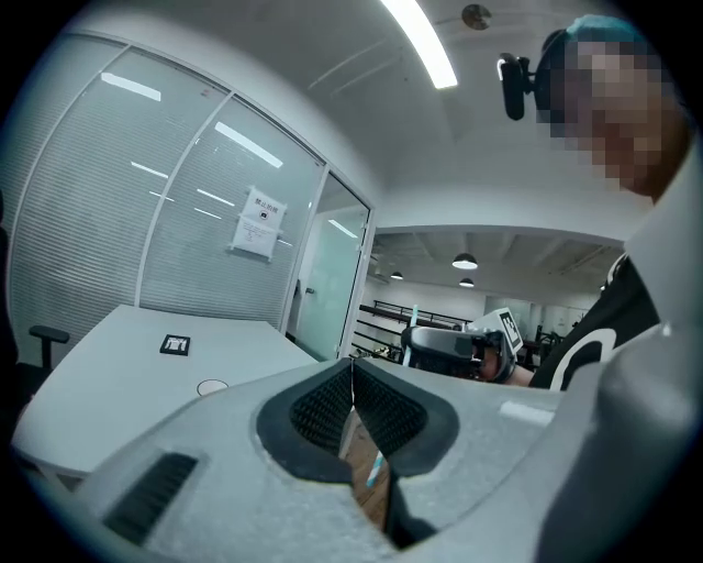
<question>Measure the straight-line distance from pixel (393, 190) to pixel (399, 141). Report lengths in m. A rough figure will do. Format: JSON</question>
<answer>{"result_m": 0.8}</answer>
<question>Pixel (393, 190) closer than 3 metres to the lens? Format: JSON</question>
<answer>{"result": true}</answer>
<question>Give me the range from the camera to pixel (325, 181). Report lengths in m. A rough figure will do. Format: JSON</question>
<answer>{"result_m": 1.7}</answer>
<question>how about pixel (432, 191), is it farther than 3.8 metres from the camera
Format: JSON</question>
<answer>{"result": false}</answer>
